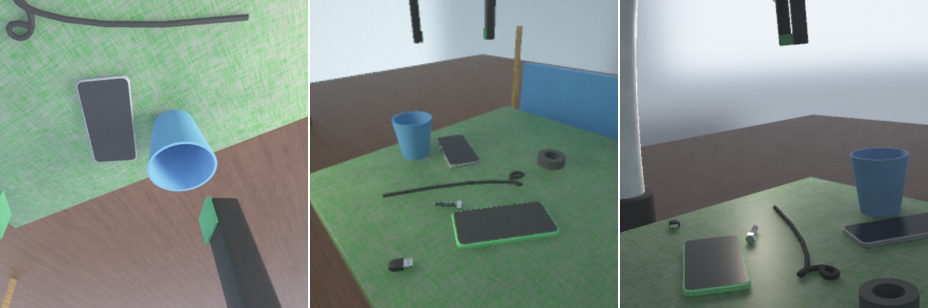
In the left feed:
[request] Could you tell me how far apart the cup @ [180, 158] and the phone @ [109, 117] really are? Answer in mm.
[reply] Looks like 122 millimeters.
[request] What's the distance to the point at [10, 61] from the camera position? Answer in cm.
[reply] Roughly 32.9 centimeters.
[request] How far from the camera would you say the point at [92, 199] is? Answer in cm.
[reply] 163.0 centimeters.
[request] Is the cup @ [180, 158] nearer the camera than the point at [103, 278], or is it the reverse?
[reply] The cup @ [180, 158] is nearer the lens.
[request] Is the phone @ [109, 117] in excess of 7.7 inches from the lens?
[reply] Yes.
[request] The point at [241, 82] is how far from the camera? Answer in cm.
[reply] 37.6 centimeters, roughly.
